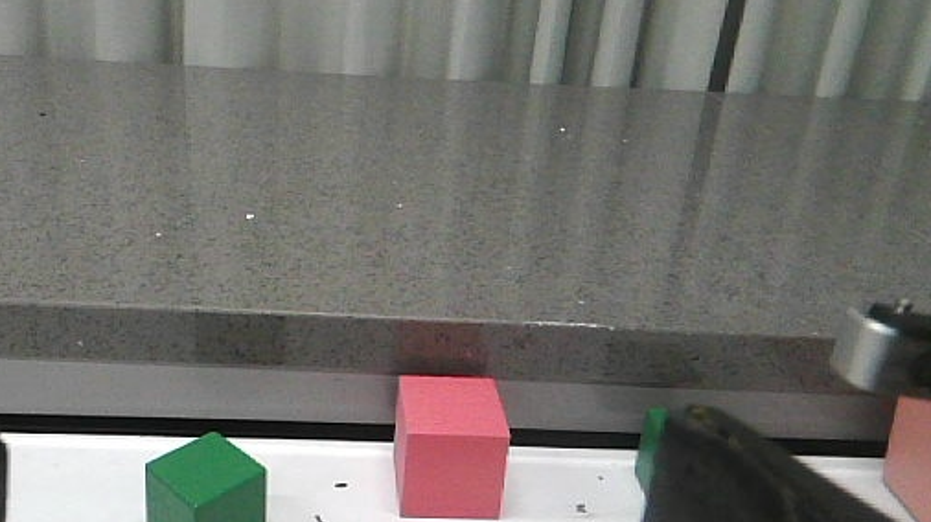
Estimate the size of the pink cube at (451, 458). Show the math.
Physical size: about 8.2 cm
Edge pixels: (451, 377), (451, 517)
Size in pixels = 517 - 377 = 140 px
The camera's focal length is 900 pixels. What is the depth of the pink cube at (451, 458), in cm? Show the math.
Distance = focal length * physical size / size in pixels = 900 * 8.2 / 140 = 52.7 cm
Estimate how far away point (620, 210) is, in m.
0.742
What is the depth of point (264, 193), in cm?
73.5
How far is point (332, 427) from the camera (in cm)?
60.2
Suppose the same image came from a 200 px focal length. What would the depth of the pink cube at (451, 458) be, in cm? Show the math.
Distance = focal length * physical size / size in pixels = 200 * 8.2 / 140 = 11.7 cm
